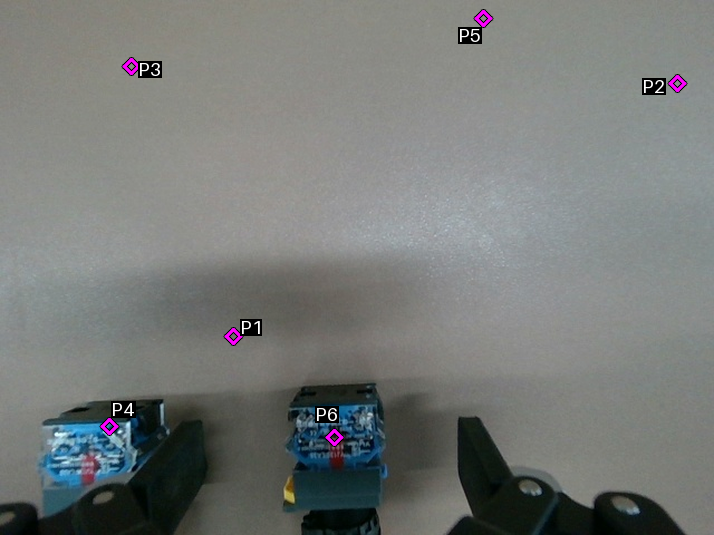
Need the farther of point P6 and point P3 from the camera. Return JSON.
{"result": "point P3"}
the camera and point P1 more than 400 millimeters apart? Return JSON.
{"result": false}
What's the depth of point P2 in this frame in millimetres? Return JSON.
{"result_mm": 180}
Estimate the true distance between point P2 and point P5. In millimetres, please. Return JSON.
{"result_mm": 86}
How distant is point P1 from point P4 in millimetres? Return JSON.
{"result_mm": 56}
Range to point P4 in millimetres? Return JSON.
{"result_mm": 164}
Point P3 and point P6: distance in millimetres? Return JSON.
{"result_mm": 177}
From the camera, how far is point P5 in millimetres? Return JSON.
{"result_mm": 181}
